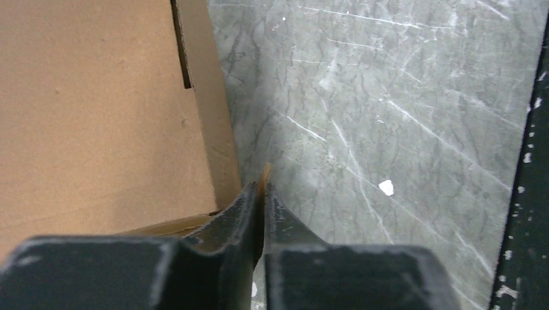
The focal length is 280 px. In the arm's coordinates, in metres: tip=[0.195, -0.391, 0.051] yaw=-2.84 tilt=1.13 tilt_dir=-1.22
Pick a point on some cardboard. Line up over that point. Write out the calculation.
Cardboard: at (119, 156)
Spot straight below the gripper: (269, 196)
Error right in the image ~ -0.065 m
Error up in the image ~ 0.012 m
Image right, in the arm's axes = (cos(yaw), sin(yaw)) = (cos(-2.84), sin(-2.84)) = (-0.955, -0.297)
Image up, in the arm's axes = (-sin(yaw), cos(yaw)) = (0.297, -0.955)
Move = error right * image right + error up * image up = -0.065 * (-0.955, -0.297) + 0.012 * (0.297, -0.955) = (0.066, 0.008) m
New position = tip + move = (0.195, -0.391) + (0.066, 0.008) = (0.261, -0.383) m
Length of the move = sqrt(0.066**2 + 0.008**2) = 0.066 m
Already lined up (within 0.02 m)? 0.066 >= 0.02, so no
